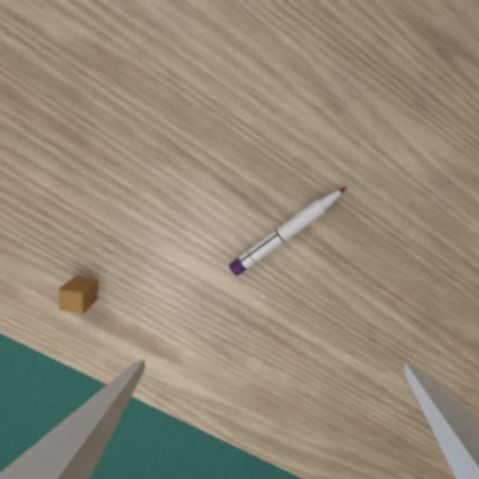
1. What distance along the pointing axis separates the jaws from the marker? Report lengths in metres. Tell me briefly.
0.244 m ahead.
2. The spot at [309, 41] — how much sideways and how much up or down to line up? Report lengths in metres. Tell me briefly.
Needs 0.030 m right and 0.167 m up to point at the spot at [309, 41].
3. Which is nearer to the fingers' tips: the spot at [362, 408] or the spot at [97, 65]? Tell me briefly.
That's the spot at [97, 65].
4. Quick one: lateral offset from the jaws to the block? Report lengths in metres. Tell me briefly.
Looks like 0.202 m left.
